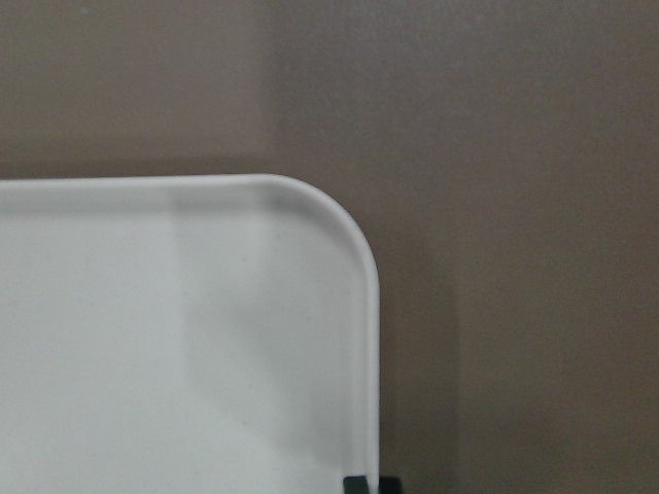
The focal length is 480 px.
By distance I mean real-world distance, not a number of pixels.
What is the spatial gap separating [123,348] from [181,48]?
0.101 m

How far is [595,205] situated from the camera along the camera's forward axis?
136 millimetres

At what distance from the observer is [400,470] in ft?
0.512

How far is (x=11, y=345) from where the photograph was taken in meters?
0.164

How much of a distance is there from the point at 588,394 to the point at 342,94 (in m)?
0.118

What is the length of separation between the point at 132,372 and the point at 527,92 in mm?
153

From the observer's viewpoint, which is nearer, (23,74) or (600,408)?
(600,408)

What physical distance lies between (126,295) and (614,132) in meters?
0.158

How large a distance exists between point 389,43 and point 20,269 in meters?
0.143

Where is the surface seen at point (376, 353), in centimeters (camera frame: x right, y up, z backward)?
(1.4, -3.4, -15.1)

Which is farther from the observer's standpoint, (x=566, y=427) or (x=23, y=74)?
(x=23, y=74)

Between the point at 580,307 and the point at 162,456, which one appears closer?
the point at 580,307

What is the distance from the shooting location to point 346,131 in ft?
0.484

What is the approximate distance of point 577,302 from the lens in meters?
0.140

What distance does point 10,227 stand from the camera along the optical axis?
16.3 cm

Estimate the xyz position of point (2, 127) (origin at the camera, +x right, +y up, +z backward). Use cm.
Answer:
(-11.8, 4.3, -17.1)

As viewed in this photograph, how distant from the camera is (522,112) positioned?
13.7 centimetres

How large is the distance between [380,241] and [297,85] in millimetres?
55

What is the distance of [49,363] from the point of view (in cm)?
16.3

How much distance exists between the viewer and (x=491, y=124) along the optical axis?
0.139m

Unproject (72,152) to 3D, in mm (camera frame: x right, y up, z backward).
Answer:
(-90, 32, -166)
